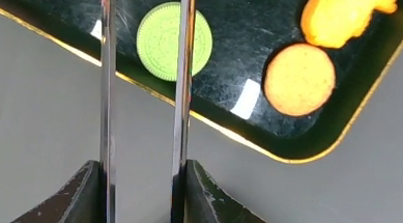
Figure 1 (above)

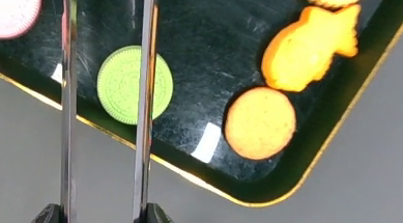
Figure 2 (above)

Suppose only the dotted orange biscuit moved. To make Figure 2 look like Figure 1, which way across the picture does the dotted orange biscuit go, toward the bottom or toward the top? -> Toward the top
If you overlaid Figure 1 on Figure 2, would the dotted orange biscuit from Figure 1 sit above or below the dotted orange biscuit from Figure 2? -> Above
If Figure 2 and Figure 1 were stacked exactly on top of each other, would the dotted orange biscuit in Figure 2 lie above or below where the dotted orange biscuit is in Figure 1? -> Below
